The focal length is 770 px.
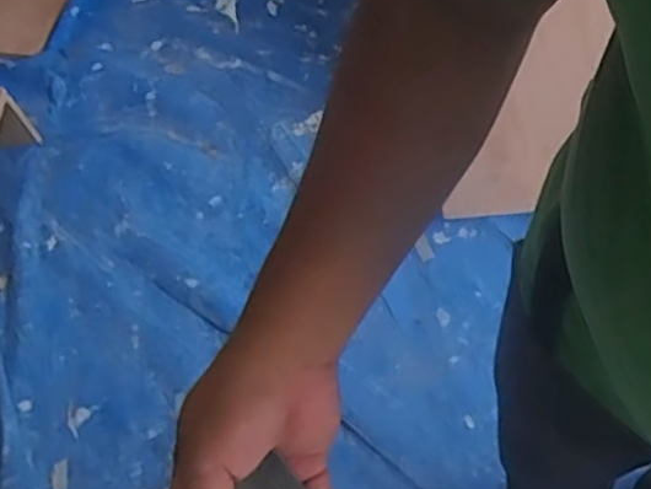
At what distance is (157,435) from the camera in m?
1.409

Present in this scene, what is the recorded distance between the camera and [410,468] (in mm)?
1328

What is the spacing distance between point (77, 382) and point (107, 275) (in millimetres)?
211

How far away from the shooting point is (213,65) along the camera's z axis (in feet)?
5.874

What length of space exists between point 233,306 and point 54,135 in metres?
0.652

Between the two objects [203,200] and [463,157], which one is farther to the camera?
[203,200]

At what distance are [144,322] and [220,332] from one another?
0.150 meters

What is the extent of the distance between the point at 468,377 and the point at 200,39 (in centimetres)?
102.4

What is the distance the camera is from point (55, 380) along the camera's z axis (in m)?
1.505

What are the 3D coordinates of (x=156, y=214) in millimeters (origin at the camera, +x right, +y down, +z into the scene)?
(-341, -66, 1632)

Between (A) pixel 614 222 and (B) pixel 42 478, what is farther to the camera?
(B) pixel 42 478

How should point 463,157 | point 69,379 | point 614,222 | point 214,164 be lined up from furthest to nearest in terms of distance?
point 214,164, point 69,379, point 463,157, point 614,222

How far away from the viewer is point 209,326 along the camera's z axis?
1494mm

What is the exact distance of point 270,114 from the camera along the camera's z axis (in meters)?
1.691

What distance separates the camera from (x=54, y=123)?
1.825m

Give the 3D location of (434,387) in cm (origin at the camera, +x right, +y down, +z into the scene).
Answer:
(19.5, 25.1, 137.3)

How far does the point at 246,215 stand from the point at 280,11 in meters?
0.554

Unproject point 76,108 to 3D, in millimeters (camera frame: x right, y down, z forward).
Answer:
(-561, -315, 1816)

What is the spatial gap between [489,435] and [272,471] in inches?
37.19

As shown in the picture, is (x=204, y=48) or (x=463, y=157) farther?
(x=204, y=48)

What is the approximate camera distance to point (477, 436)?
4.337 feet

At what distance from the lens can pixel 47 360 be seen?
1530 millimetres

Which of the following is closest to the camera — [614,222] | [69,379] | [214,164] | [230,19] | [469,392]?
[614,222]
